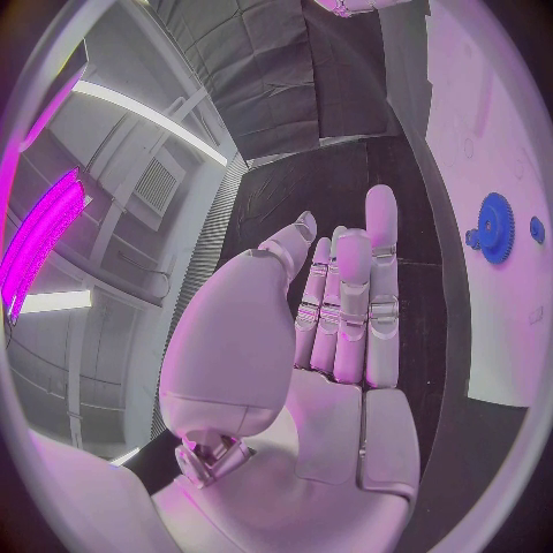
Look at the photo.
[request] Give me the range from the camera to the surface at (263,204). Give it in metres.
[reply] 1.096
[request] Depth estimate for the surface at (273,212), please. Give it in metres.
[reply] 1.026
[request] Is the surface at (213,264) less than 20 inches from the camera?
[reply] no
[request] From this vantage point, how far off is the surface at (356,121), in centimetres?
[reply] 78.4
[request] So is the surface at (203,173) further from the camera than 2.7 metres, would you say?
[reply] no
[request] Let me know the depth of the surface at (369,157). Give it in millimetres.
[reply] 793
